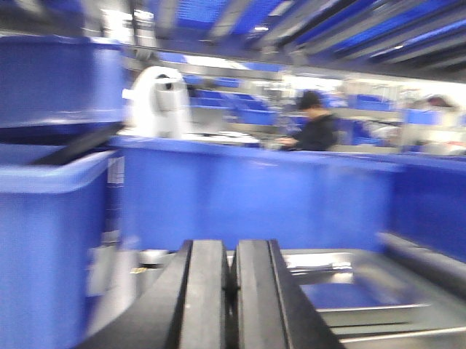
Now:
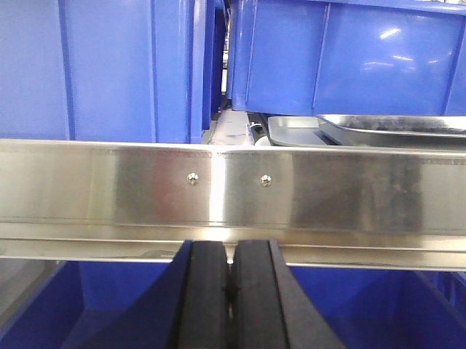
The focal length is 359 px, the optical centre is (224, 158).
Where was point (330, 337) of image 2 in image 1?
on the gripper
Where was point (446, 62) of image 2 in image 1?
[306, 204]
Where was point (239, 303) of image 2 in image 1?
on the gripper
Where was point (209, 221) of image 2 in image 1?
out of view
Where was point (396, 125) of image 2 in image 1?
hidden
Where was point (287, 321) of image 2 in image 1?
on the gripper
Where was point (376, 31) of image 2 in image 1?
[249, 179]
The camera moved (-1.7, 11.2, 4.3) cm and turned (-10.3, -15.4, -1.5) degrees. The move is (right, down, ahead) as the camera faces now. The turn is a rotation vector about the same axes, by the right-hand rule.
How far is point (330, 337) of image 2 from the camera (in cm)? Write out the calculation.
In image 1: it moves with the camera, so can't triangulate
Estimated depth ≈ 7.0 cm
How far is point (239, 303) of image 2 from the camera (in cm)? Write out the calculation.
In image 1: it moves with the camera, so can't triangulate
Estimated depth ≈ 8.0 cm
